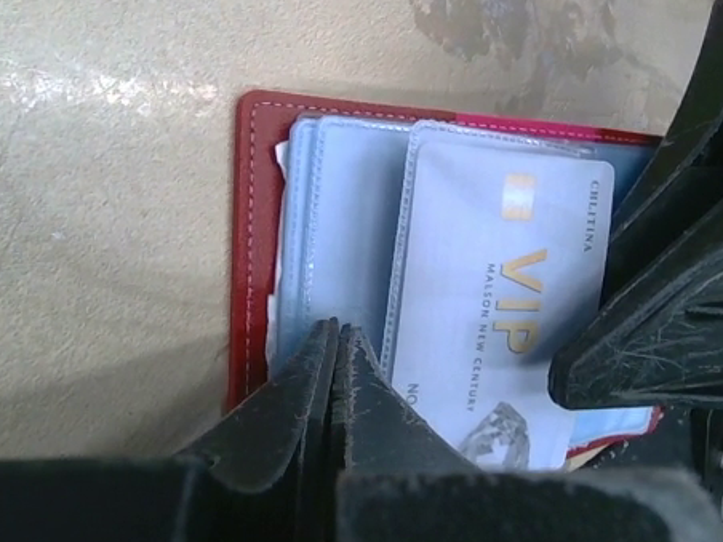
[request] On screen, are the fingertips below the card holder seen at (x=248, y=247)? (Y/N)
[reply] Y
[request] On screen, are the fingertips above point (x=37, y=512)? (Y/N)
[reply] Y
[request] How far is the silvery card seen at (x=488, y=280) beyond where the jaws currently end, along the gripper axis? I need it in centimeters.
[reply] 1.1
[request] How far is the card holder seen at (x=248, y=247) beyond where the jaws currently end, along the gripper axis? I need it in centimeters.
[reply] 1.3
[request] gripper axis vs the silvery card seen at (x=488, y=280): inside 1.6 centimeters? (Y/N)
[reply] N
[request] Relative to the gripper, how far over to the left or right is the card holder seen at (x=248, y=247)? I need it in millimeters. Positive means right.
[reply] -20
